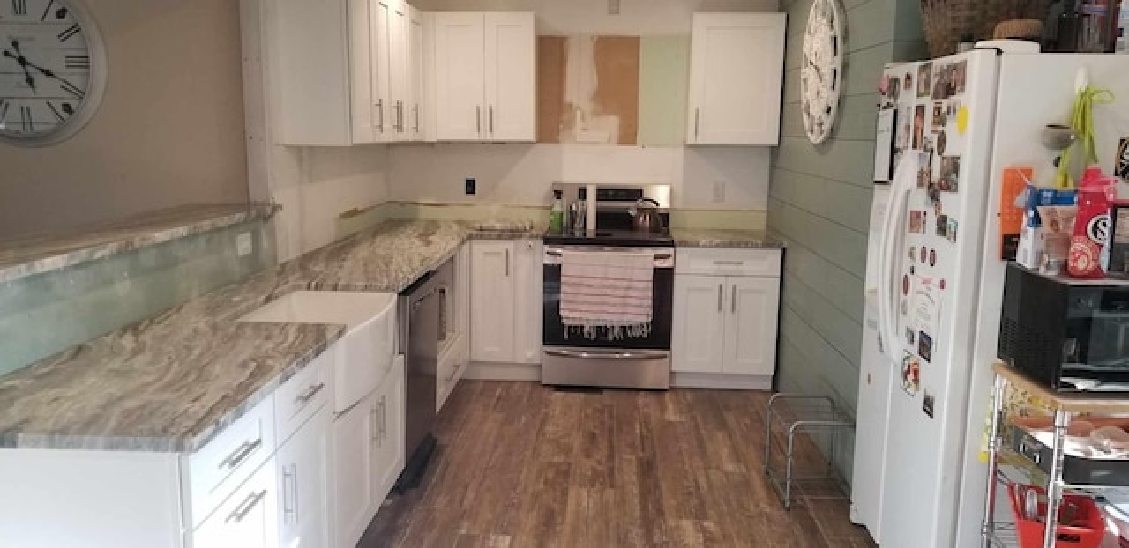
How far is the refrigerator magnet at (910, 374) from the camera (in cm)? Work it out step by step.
Edges: (911, 354), (910, 395)
Physical span ≈ 12.8 cm
Span in the image = sqrt((911 - 910)^2 + (395 - 354)^2) = 41 px
Focal length ≈ 790 px
Depth = focal length * physical span / span in the image = 790 * 12.8 / 41 = 246.6 cm
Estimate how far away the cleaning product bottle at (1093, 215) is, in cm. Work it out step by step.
Edges: (1097, 166), (1083, 278)
Physical span ≈ 27.3 cm
Span in the image = sqrt((1097 - 1083)^2 + (278 - 166)^2) = 113 px
Depth = focal length * physical span / span in the image = 790 * 27.3 / 113 = 190.9 cm
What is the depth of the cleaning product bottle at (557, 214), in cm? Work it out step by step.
Edges: (558, 189), (555, 234)
Physical span ≈ 27.6 cm
Span in the image = sqrt((558 - 555)^2 + (234 - 189)^2) = 45 px
Depth = focal length * physical span / span in the image = 790 * 27.6 / 45 = 484.5 cm
